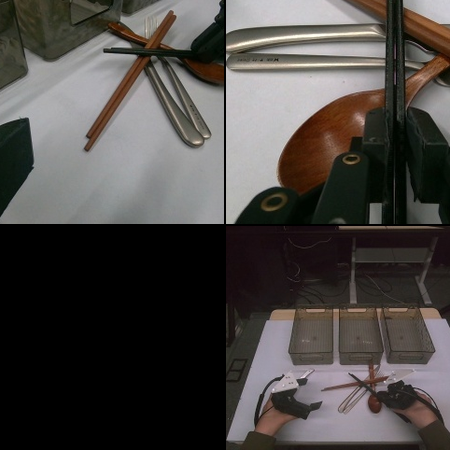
camera-to-black chopsticks at pixel (x=394, y=62) distance: 94 millimeters
camera-to-spot at pixel (x=420, y=216) distance: 99 millimeters
camera-to-spot at pixel (x=329, y=83) distance: 136 millimeters
